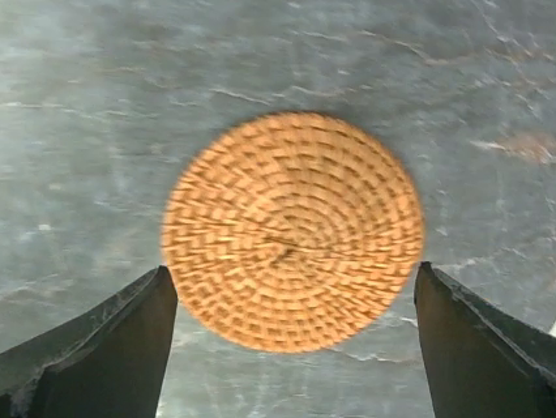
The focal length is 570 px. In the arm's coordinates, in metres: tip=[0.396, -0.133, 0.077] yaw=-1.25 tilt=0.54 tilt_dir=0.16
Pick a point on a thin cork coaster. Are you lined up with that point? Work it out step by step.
Thin cork coaster: at (293, 214)
Where the gripper would land: (279, 201)
Gap right in the image ≈ 0.005 m
Gap up in the image ≈ -0.005 m
Image right, in the arm's axes = (cos(yaw), sin(yaw)) = (cos(-1.25), sin(-1.25)) = (0.315, -0.949)
Image up, in the arm's axes = (-sin(yaw), cos(yaw)) = (0.949, 0.315)
Move = gap right × image right + gap up × image up = 0.005 × (0.315, -0.949) + (-0.005) × (0.949, 0.315) = (-0.003, -0.006) m
Goal = tip + move = (0.396, -0.133) + (-0.003, -0.006) = (0.393, -0.139) m
Length of the move = √((-0.003)² + (-0.006)²) = 0.007 m
Lined up (within 0.02 m)? 0.007 < 0.02, so yes
